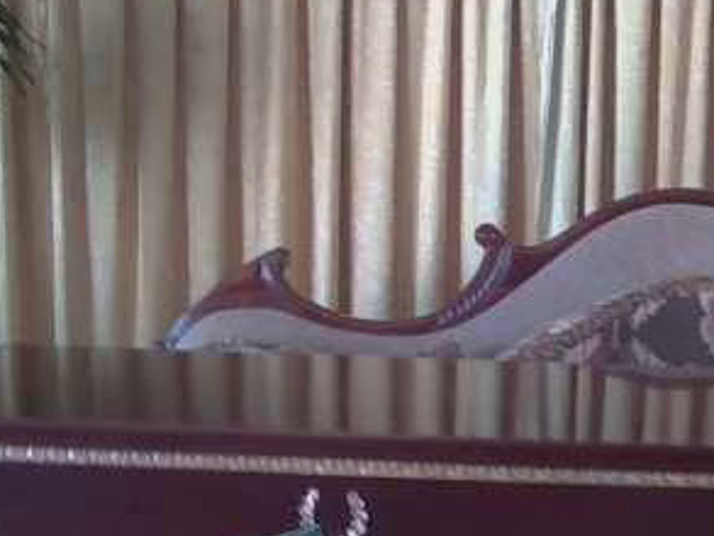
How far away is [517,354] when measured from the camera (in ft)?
7.351

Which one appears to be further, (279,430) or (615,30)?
(615,30)

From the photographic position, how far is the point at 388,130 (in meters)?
3.044

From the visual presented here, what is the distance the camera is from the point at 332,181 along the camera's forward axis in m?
3.092

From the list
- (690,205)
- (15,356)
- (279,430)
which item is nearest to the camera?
(279,430)

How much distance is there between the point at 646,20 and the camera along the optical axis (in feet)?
9.585

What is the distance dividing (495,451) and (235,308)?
175.3 cm

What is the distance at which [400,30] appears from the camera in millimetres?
3033

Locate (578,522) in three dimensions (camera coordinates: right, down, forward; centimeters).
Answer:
(21.5, 24.7, 89.4)

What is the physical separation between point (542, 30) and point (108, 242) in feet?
5.073

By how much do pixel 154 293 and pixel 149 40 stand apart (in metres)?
0.806

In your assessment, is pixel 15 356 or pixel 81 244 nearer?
pixel 15 356

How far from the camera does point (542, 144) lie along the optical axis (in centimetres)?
296.4

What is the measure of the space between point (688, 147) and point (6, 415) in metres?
2.408

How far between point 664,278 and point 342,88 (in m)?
1.306

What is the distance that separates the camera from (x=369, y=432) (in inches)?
36.79

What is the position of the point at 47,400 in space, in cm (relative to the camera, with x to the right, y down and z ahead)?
(-33.0, 14.6, 108.4)

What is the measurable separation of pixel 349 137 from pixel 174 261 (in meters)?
0.705

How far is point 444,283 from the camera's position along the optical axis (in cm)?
305.7

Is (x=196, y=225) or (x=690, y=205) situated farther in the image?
(x=196, y=225)

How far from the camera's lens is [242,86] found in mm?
3142

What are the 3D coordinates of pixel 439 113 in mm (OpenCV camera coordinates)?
(266, -483, 3018)

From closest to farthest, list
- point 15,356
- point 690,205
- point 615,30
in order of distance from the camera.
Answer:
point 15,356
point 690,205
point 615,30
